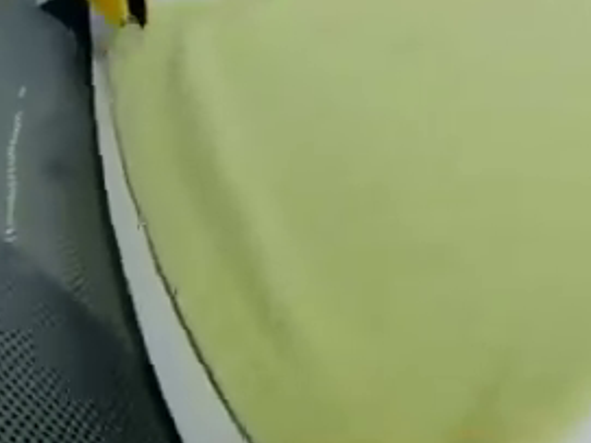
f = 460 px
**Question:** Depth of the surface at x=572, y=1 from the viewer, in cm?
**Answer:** 26.5

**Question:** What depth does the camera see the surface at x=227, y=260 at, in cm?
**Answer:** 17.5

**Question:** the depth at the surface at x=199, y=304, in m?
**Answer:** 0.167

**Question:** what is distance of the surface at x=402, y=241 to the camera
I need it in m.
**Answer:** 0.166

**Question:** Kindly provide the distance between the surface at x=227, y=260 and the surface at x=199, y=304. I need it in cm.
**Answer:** 2.0

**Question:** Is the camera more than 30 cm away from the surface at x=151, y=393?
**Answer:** No.

